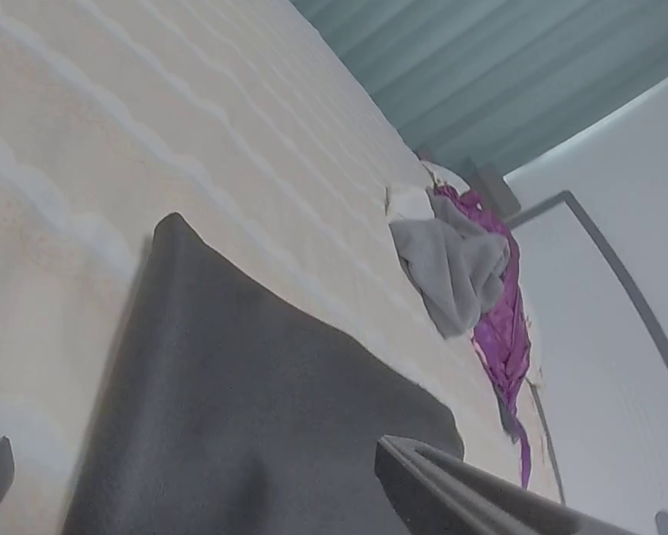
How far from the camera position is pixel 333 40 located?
144.7 cm

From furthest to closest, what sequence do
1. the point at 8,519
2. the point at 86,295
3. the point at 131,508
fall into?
1. the point at 86,295
2. the point at 131,508
3. the point at 8,519

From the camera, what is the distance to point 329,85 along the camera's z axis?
0.72 m

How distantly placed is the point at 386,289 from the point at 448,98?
59.56 inches

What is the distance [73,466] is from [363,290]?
27.5cm

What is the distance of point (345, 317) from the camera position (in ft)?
0.94

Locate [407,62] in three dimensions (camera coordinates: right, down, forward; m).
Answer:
(0.329, -0.797, 1.534)

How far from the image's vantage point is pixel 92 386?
0.342 feet

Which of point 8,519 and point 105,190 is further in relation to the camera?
point 105,190

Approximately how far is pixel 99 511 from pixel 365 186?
48.3 centimetres

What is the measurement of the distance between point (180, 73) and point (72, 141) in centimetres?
13.6

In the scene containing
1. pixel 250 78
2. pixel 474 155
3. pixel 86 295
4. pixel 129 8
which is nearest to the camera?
pixel 86 295

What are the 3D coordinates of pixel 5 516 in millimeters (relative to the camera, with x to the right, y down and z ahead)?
(-74, 63, 65)

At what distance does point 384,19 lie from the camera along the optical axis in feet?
4.62

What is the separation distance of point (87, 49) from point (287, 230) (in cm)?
16.7

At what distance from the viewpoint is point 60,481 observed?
0.08 m

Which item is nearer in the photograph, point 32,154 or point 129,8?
point 32,154

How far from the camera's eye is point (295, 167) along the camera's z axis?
0.34m

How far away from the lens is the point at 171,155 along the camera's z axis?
192 mm

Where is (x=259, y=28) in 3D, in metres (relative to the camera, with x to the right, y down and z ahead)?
(-0.086, -0.334, 0.503)

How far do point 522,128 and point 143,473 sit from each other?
201.9 centimetres

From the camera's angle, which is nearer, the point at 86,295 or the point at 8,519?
the point at 8,519

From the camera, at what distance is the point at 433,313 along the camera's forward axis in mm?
508
